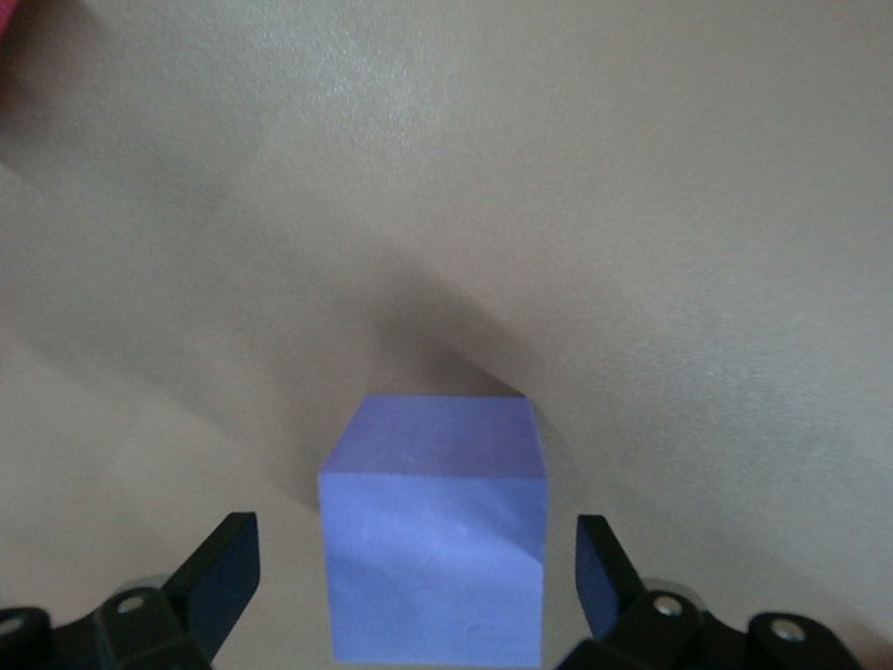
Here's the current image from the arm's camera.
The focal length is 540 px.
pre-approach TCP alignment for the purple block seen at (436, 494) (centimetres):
right: 0.7 and up: 2.5
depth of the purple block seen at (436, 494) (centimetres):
14.0
